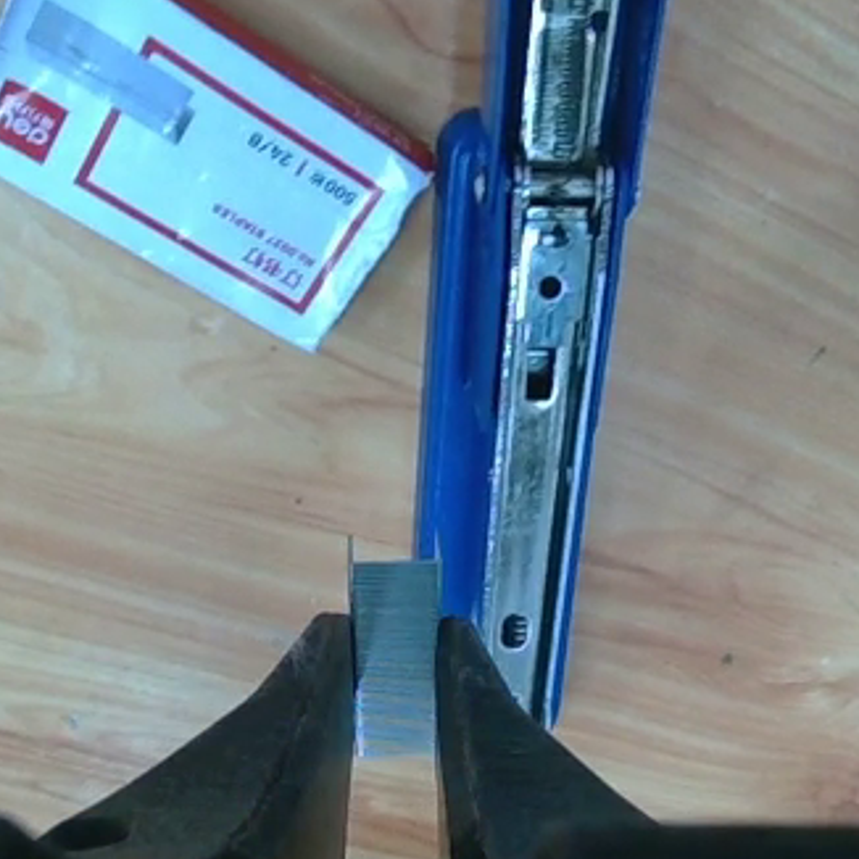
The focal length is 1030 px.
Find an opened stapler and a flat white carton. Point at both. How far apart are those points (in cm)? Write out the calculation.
Opened stapler: pixel (541, 383), depth ≈ 17.5 cm
Flat white carton: pixel (191, 159), depth ≈ 16.4 cm
Gap in the image plane ≈ 6.7 cm
Depth gap = 17.5 − 16.4 = 1.1 cm
Straight-line distance = √(gap in the image plane² + depth gap²) = √(6.7² + 1.1²) = 6.8 cm
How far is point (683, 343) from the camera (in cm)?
20.4
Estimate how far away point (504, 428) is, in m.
0.179
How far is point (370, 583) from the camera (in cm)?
14.6
